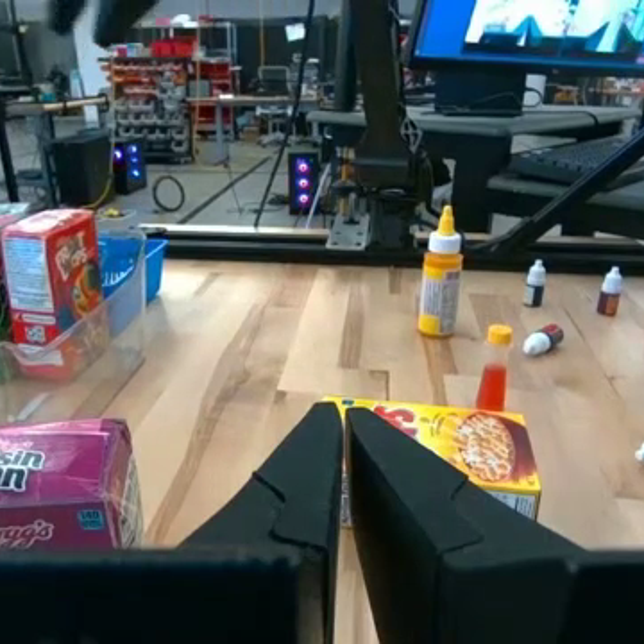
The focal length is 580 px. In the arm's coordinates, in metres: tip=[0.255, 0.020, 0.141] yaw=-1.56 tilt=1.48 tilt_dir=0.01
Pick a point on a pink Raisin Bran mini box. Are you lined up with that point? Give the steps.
Pink Raisin Bran mini box: at (20, 489)
Spot straight below the gripper: below the picture
Offset right in the picture ≈ -0.093 m
Offset up in the picture ≈ 0.048 m
Picture right, in the arm's axes = (cos(yaw), sin(yaw)) = (cos(-1.56), sin(-1.56)) = (0.011, -1.000)
Picture up, in the arm's axes = (-sin(yaw), cos(yaw)) = (1.000, 0.011)
Move = offset right × picture right + offset up × picture up = -0.093 × (0.011, -1.000) + 0.048 × (1.000, 0.011) = (0.047, 0.094) m
Goal = tip + move = (0.255, 0.020) + (0.047, 0.094) = (0.302, 0.114) m
Length of the move = √(0.047² + 0.094²) = 0.105 m
Lined up (within 0.02 m)? 0.105 ≥ 0.02, so no
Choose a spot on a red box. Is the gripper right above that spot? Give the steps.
Red box: at (47, 240)
Spot straight below the gripper: below the picture
Offset right in the picture ≈ -0.196 m
Offset up in the picture ≈ 0.339 m
Picture right, in the arm's axes = (cos(yaw), sin(yaw)) = (cos(-1.56), sin(-1.56)) = (0.011, -1.000)
Picture up, in the arm's axes = (-sin(yaw), cos(yaw)) = (1.000, 0.011)
Move = offset right × picture right + offset up × picture up = -0.196 × (0.011, -1.000) + 0.339 × (1.000, 0.011) = (0.337, 0.200) m
Goal = tip + move = (0.255, 0.020) + (0.337, 0.200) = (0.592, 0.220) m
Length of the move = √(0.337² + 0.200²) = 0.392 m
Lined up (within 0.02 m)? 0.392 ≥ 0.02, so no
